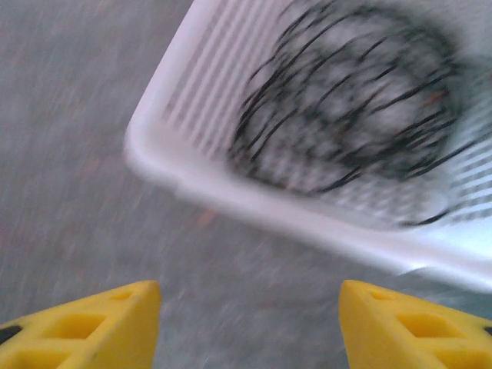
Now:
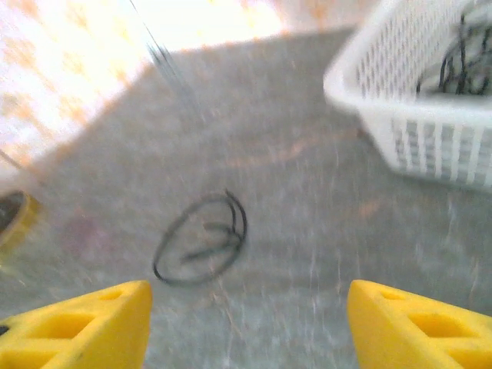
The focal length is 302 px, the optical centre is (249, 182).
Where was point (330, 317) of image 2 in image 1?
[174, 320]
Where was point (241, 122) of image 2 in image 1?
[94, 112]
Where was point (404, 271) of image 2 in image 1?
[228, 276]
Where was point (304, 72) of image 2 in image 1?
[156, 43]
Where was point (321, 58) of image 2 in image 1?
[173, 23]
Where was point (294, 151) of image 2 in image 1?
hidden
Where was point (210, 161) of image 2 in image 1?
[66, 165]
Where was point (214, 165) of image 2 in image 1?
[71, 170]
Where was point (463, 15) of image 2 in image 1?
out of view
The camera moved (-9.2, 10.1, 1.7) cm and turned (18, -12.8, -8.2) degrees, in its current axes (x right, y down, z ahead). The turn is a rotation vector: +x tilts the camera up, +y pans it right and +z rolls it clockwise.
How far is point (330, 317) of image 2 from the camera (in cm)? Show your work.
Match in image 1: (174, 320)
Lens distortion: small
Without the rotation = (174, 320) rotated by (-18, 12.8, 8.2) degrees = (205, 439)
Shift in x = 205 - 330 = -125 px
Pixels from centre = 205 - 249 = -44 px
Depth = (focal length * move right - pixels from centre * move ahead) / shift = (302 * (-9.2) - (-44) * 1.7) / (-125) = (-2778.4 - (-74.8)) / (-125) = -2703.6 / (-125) = 21.6 cm
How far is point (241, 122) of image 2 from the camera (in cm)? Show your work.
Match in image 1: (94, 112)
Lens distortion: small
Without the rotation = (94, 112) rotated by (-18, 12.8, 8.2) degrees = (179, 195)
Shift in y = 195 - 122 = 73 px
Pixels from centre = 195 - 182 = 13 px
Depth = (focal length * move down - pixels from centre * move ahead) / shift = (302 * 10.1 - 13 * 1.7) / 73 = (3050.2 - 22.1) / 73 = 3028.1 / 73 = 41.5 cm
